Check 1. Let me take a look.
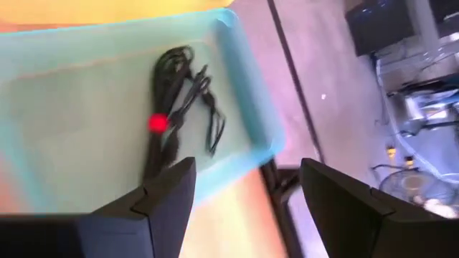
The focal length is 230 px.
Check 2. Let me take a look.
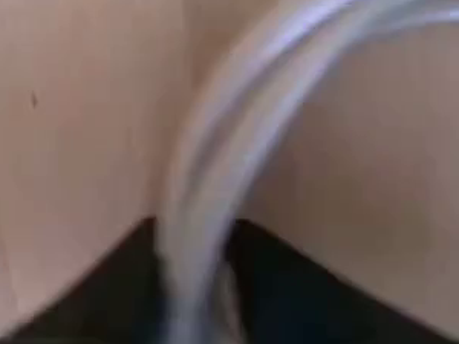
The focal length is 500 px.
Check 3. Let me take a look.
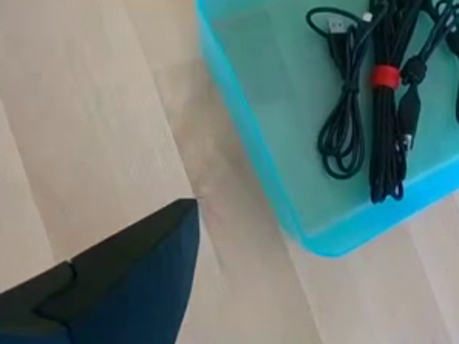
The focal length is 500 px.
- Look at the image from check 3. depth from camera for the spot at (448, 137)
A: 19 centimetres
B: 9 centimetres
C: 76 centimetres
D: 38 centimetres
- D
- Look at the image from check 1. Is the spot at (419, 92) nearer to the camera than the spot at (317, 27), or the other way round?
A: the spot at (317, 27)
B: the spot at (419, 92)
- A
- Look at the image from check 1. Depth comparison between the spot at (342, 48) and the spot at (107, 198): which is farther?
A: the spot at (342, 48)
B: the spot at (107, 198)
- A
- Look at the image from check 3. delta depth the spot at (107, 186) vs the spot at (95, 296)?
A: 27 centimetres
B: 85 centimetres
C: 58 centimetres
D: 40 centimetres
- A
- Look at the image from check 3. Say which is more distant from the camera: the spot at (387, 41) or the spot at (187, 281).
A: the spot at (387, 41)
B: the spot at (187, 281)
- A
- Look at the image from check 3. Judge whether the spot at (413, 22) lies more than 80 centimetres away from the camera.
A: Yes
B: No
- B
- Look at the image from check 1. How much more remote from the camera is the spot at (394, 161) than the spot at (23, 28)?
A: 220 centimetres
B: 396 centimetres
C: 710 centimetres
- A
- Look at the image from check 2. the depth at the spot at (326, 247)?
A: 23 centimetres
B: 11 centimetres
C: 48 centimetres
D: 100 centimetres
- B
